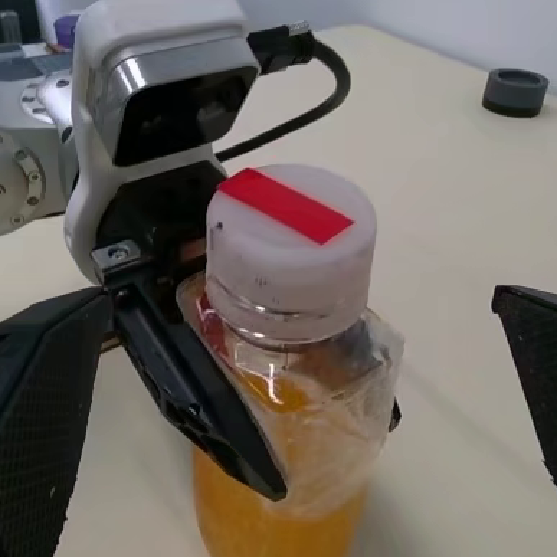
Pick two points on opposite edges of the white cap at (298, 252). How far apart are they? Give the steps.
True size ≈ 3.8 cm
Edge pixels: (208, 251), (372, 254)
Size in pixels = √((372 - 208)² + (254 - 251)²) = 164 px
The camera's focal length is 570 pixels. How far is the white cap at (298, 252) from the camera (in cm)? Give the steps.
Distance from the camera = focal length × true size / size in pixels = 570 × 3.8 / 164 = 13.2 cm
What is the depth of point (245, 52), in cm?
15.6
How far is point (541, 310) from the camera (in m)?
0.090
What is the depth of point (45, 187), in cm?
23.6
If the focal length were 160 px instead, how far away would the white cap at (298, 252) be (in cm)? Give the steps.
Distance from the camera = focal length × true size / size in pixels = 160 × 3.8 / 164 = 3.7 cm
